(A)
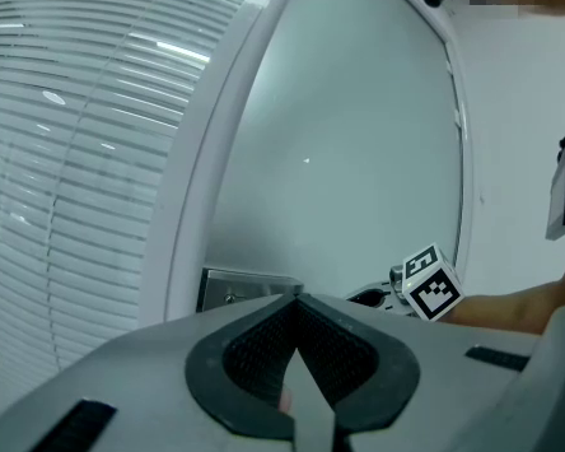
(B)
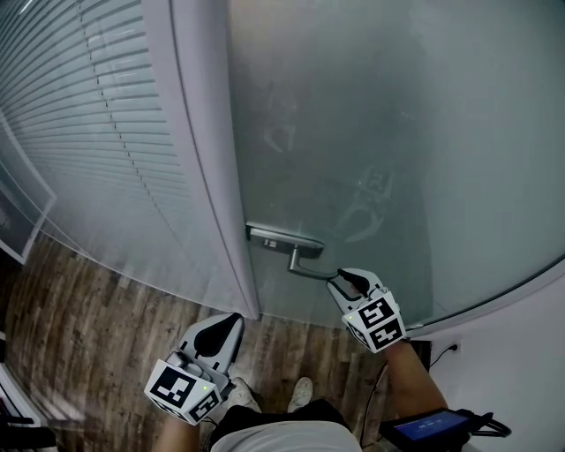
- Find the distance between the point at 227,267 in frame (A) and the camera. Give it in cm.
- around 29 centimeters
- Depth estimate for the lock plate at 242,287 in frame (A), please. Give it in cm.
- around 29 centimeters
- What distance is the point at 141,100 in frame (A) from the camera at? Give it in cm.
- around 18 centimeters
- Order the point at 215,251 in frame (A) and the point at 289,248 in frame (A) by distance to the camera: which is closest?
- the point at 215,251 in frame (A)
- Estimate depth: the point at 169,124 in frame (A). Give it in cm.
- around 20 centimeters
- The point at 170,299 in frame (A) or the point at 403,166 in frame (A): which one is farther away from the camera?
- the point at 403,166 in frame (A)
